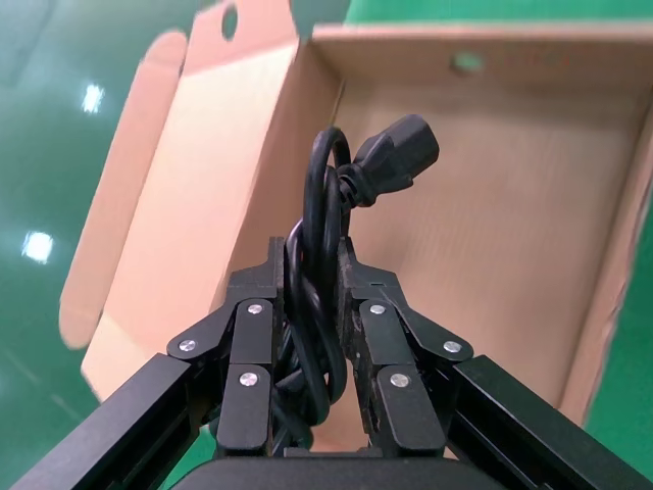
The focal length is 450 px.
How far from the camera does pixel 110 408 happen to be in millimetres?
84

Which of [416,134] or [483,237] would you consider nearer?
[416,134]

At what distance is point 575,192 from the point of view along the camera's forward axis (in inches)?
9.31

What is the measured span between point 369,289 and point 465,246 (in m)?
0.135

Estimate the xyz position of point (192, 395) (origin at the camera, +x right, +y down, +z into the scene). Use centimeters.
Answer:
(-3.1, 3.5, 10.0)

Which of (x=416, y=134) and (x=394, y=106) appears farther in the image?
(x=394, y=106)

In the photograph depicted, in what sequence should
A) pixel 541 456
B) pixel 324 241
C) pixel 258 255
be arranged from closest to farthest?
pixel 541 456 → pixel 324 241 → pixel 258 255

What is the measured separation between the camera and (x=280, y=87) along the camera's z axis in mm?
266

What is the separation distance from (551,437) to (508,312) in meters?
0.160

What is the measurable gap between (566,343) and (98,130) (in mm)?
415

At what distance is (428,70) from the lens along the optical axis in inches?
10.36

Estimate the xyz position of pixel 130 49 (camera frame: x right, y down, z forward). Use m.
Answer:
(-0.188, -0.188, 0.410)

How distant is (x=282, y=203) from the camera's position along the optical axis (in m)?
0.280

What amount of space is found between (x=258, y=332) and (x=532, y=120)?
21.1cm

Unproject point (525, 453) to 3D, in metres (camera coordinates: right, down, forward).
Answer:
(0.039, 0.041, 0.089)

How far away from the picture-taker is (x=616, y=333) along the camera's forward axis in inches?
8.70

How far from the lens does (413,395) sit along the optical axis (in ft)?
0.298

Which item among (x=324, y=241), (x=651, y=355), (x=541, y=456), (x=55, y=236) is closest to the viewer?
(x=541, y=456)

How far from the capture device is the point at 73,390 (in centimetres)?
36.3

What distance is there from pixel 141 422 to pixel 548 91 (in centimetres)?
25.5

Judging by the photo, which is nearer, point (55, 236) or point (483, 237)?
point (483, 237)

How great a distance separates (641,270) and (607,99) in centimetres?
8.8

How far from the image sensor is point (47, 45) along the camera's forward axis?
1.554 feet
